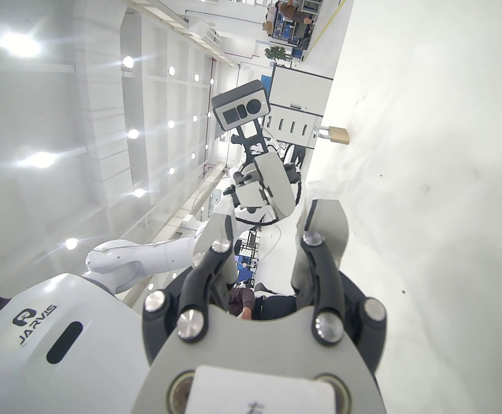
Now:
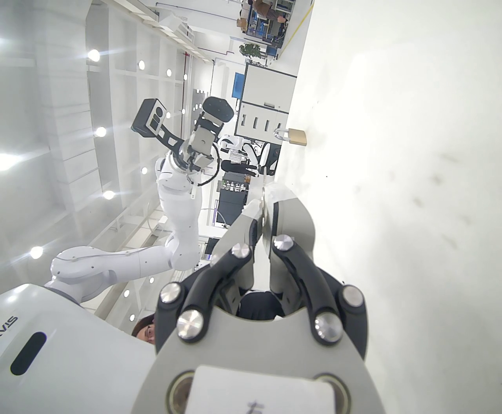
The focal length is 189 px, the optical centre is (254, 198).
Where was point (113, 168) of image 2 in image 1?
[143, 168]
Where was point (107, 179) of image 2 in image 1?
[138, 178]
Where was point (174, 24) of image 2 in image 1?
[202, 31]
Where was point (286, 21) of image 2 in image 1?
[312, 22]
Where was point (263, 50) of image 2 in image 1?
[289, 52]
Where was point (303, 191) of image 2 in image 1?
[345, 190]
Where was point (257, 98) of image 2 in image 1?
[283, 100]
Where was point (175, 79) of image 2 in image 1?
[202, 84]
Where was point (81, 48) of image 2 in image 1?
[116, 55]
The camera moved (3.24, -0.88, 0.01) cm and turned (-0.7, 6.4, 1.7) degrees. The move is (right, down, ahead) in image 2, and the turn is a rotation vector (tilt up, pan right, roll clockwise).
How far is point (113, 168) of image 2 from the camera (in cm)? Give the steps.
Same point in image 1: (143, 168)
Lens distortion: too large to triangulate
Depth ≈ 410.1 cm
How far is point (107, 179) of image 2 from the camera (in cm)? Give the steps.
Same point in image 1: (138, 178)
Lens distortion: too large to triangulate
Depth ≈ 400.3 cm
